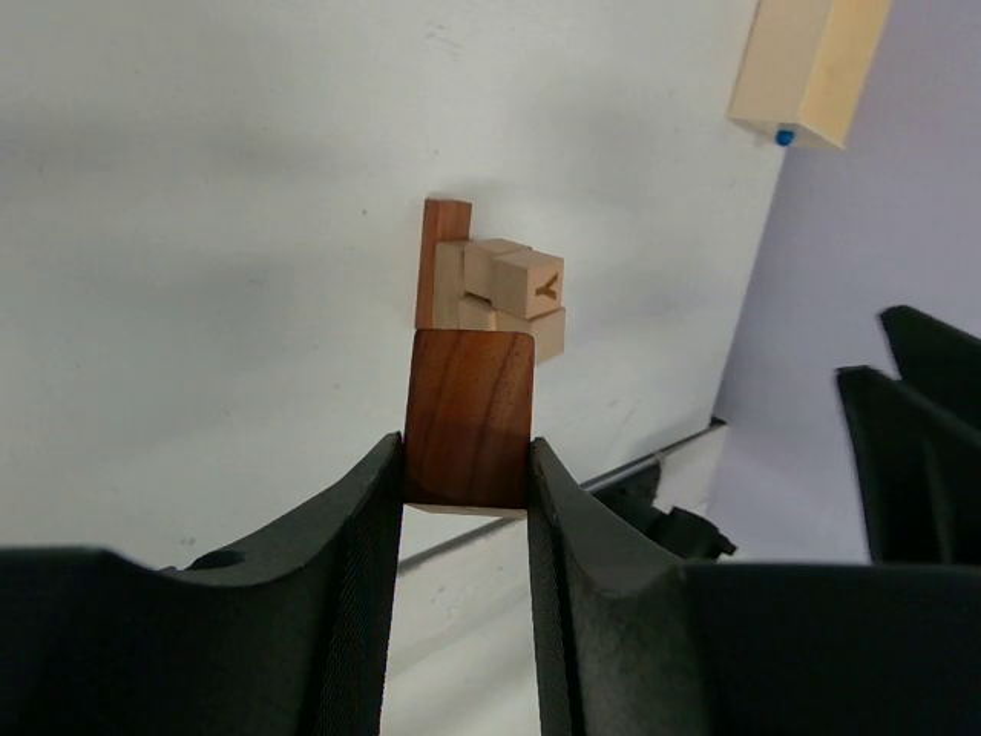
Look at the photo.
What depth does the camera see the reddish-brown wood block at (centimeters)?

14.1 cm.

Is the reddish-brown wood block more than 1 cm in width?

yes

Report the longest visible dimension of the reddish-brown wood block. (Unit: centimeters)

Probably 4.2 cm.

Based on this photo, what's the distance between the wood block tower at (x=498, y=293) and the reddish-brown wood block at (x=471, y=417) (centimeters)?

roughly 22.0 cm

